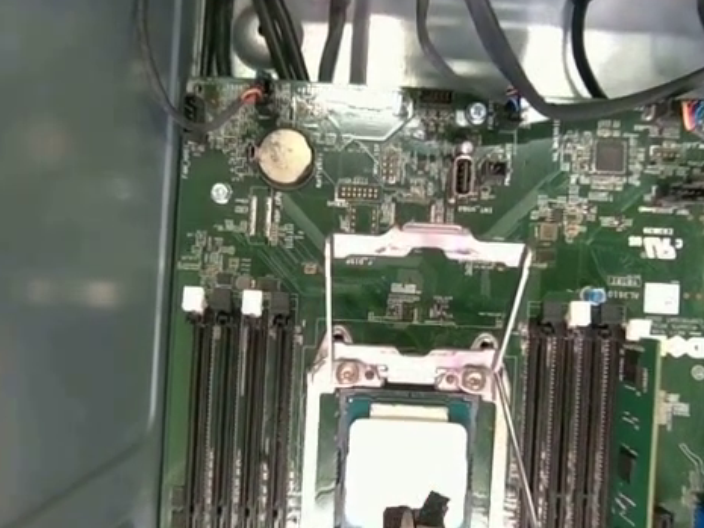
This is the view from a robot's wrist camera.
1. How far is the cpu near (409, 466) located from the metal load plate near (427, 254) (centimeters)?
About 7.8 centimetres
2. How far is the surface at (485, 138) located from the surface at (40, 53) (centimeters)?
About 15.0 centimetres
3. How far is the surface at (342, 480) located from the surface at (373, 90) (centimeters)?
About 14.7 centimetres
